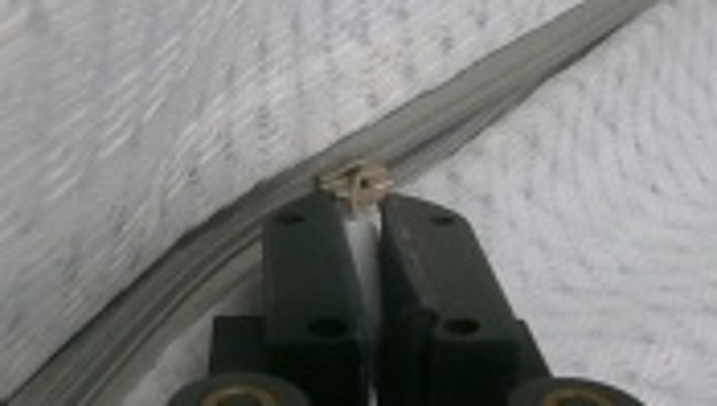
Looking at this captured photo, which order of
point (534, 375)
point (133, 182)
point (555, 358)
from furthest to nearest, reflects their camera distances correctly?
point (555, 358) > point (133, 182) > point (534, 375)

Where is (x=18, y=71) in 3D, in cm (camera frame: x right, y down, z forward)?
(-4.2, -1.6, 10.9)

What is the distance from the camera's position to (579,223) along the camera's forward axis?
0.471 ft

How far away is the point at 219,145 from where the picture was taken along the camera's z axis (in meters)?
0.115

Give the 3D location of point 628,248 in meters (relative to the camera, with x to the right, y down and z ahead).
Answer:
(0.044, 0.008, 0.148)

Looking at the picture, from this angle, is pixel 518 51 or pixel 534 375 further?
pixel 518 51

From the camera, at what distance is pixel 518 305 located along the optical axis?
129 millimetres

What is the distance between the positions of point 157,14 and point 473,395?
7.1cm

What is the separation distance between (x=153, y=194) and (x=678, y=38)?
10.8cm

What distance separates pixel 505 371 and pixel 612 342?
6.1 cm

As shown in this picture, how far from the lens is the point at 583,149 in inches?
5.81

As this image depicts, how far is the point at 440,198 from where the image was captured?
5.06 inches

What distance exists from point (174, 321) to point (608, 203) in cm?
8.0

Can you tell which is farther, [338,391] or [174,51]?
[174,51]

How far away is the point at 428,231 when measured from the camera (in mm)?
101

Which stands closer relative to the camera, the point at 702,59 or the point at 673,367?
the point at 673,367

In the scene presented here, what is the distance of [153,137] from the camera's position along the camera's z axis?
0.108 meters

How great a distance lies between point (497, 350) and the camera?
0.263 feet

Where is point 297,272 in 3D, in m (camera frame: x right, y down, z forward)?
(-0.007, 0.007, 0.093)

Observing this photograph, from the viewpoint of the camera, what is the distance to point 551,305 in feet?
0.434

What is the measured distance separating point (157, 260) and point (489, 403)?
4.4cm

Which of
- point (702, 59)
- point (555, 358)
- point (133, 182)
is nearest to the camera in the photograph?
point (133, 182)

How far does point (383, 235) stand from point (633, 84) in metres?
0.073
